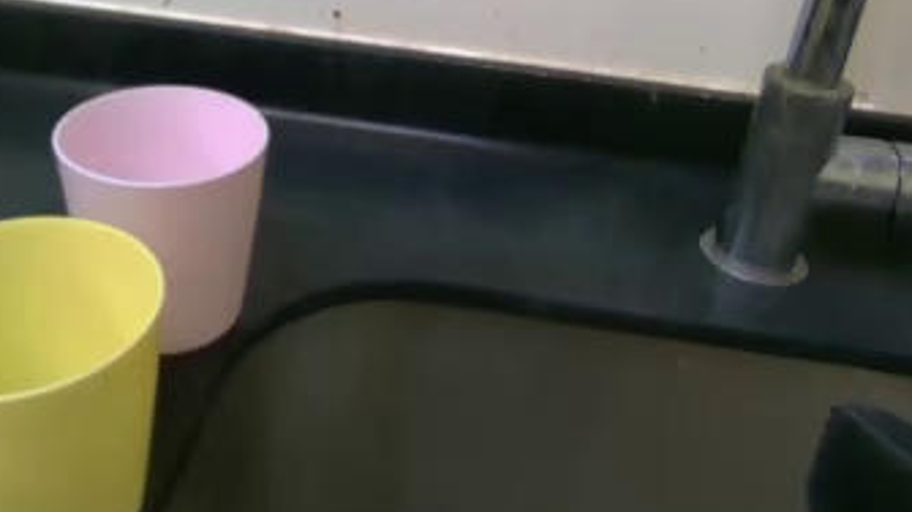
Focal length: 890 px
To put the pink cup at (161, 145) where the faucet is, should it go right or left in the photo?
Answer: right
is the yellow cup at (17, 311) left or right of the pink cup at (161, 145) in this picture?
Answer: left
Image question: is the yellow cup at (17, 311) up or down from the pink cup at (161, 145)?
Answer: down
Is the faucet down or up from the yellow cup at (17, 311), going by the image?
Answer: up
